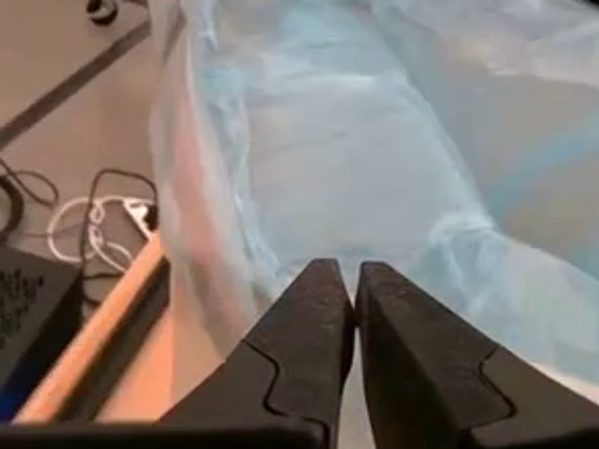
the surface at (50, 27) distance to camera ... 2522mm
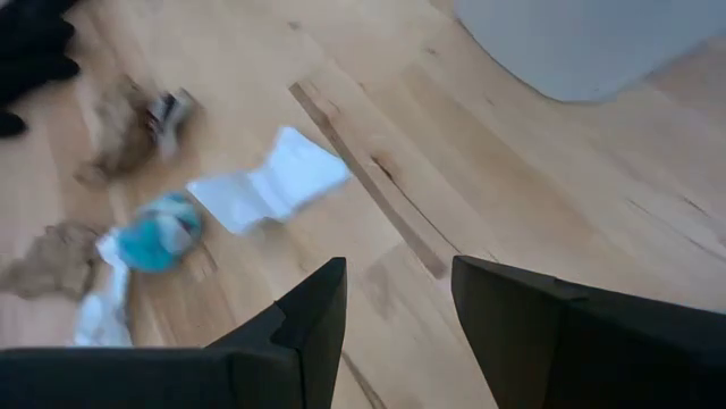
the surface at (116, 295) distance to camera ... 248mm
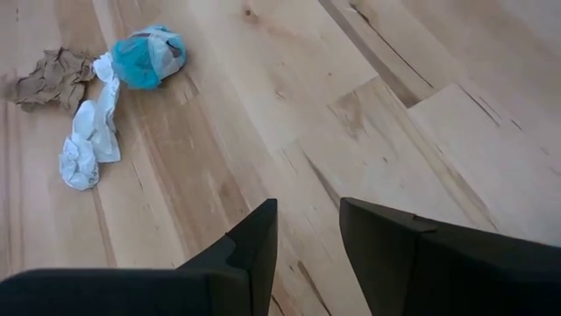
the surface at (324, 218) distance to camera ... 171mm
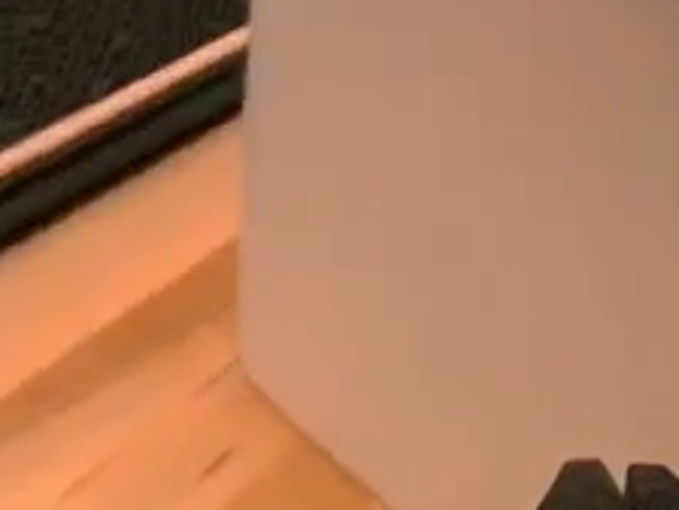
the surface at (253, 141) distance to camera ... 318mm
